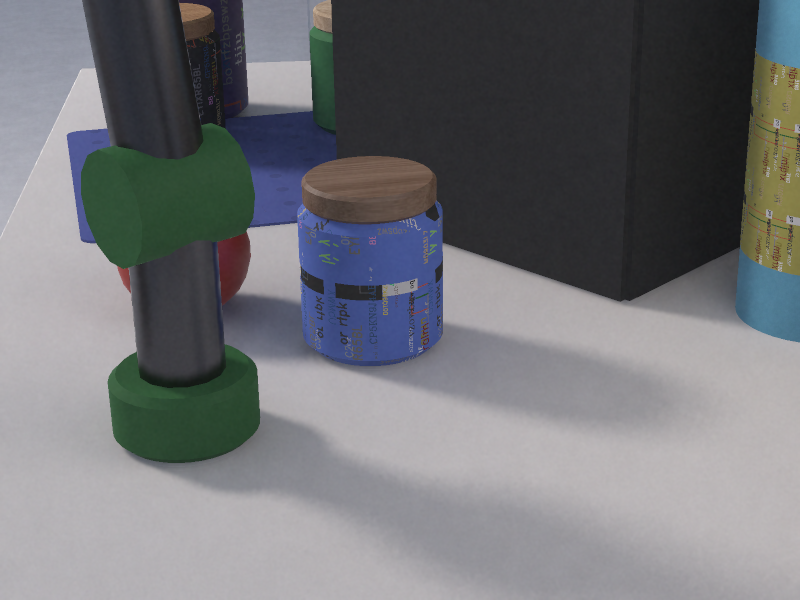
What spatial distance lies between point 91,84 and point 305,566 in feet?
2.701

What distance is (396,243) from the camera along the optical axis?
2.579 feet

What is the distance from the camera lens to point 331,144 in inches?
46.46

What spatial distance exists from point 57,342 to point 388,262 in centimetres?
20.5

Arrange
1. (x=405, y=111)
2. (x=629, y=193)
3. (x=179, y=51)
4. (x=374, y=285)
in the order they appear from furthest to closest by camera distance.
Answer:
(x=405, y=111) > (x=629, y=193) > (x=374, y=285) > (x=179, y=51)

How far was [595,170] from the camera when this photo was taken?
34.31 inches

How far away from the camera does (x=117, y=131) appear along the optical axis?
0.681 metres

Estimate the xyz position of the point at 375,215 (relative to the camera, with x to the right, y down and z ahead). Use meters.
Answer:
(-0.013, -0.044, 0.781)

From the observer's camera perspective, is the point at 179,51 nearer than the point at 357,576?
No

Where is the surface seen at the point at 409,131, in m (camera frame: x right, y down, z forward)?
(0.006, -0.110, 0.972)

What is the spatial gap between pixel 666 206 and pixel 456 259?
14.4 cm

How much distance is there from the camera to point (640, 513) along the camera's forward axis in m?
0.675

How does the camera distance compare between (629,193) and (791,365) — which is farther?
(629,193)

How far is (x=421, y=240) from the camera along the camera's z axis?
2.607ft

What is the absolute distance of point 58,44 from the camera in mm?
4395

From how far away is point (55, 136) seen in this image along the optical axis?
3.998 ft

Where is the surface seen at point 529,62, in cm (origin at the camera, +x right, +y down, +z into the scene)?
(7.6, -14.0, 88.2)

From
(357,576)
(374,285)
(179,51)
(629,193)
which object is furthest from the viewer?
(629,193)

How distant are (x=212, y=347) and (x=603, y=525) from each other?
20.5 centimetres

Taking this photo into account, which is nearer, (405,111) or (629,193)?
(629,193)

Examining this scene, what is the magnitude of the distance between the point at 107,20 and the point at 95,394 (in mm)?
219

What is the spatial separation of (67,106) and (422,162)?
45.3 centimetres

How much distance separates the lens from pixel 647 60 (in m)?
0.835
